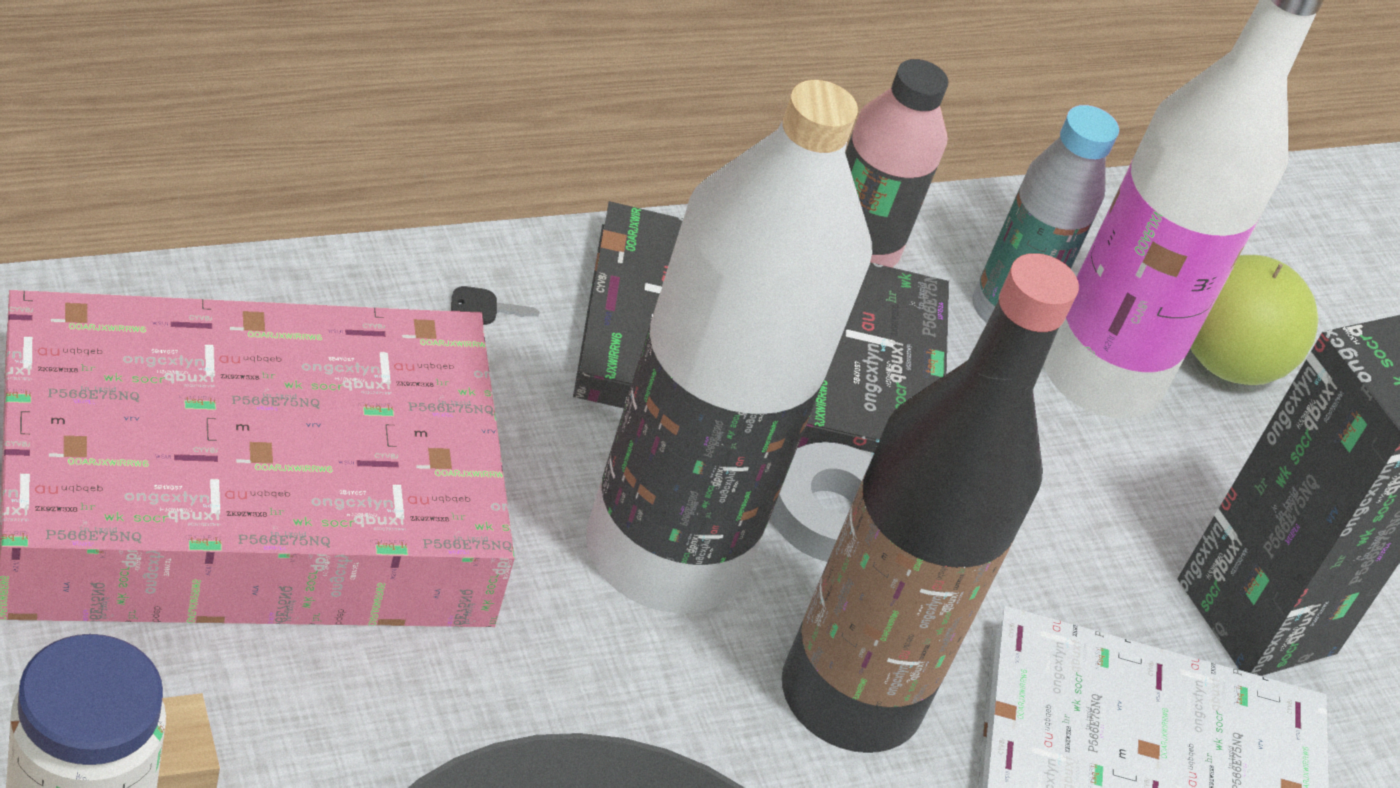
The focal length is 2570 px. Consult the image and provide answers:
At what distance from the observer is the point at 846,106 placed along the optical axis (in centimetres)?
112.5

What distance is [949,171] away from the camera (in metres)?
2.663

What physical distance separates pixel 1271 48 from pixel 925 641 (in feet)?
1.191

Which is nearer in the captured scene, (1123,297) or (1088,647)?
(1088,647)

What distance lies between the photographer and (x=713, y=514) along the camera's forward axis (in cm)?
125.9

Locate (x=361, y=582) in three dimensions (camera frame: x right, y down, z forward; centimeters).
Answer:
(-16.3, 9.1, 123.8)

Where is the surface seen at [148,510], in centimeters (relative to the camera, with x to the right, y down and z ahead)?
(-26.0, 5.5, 120.9)

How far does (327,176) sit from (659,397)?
4.211 ft

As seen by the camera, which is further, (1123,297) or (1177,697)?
(1123,297)

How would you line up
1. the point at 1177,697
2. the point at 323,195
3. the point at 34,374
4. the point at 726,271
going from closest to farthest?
the point at 726,271 < the point at 34,374 < the point at 1177,697 < the point at 323,195

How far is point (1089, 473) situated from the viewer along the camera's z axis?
57.21 inches

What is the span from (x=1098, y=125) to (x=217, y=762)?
607 millimetres

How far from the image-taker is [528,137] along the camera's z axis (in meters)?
2.548

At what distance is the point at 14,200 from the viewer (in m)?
2.329

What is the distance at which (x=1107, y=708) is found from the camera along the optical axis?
1.313 metres

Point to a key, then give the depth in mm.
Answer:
(485, 304), 1428 mm

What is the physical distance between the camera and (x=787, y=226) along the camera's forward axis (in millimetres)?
1139

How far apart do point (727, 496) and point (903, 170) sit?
0.297 meters
